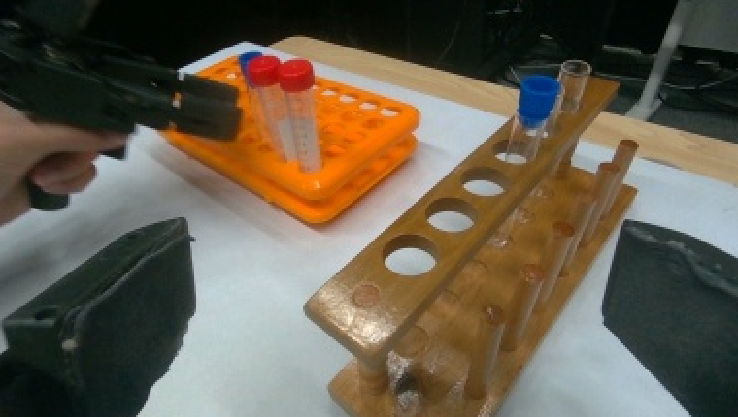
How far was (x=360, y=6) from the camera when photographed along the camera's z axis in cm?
155.4

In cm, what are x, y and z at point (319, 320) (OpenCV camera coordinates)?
(-1.8, 4.1, 15.4)

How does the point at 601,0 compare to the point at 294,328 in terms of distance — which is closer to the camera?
the point at 294,328

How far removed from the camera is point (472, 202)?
0.633ft

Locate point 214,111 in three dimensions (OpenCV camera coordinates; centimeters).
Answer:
(-9.7, -6.1, 26.2)

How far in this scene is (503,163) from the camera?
0.696 ft

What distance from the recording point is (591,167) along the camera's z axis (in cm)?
34.2

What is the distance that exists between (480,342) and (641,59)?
217.5 cm

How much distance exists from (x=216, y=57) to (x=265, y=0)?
98.0 cm

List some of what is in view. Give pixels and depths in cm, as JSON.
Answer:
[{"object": "blue-capped tube", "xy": [531, 115], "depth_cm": 19.4}, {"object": "uncapped tube", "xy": [573, 80], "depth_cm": 23.0}]

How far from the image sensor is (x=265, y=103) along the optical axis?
0.260 metres

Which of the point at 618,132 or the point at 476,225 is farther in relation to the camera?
the point at 618,132

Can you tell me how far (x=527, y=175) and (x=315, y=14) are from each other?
159.7 cm

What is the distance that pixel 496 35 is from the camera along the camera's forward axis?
1724 mm

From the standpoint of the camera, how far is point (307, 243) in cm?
30.0

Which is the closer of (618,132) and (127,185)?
(127,185)

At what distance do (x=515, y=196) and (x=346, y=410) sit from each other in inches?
5.08

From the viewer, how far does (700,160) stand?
1.218ft
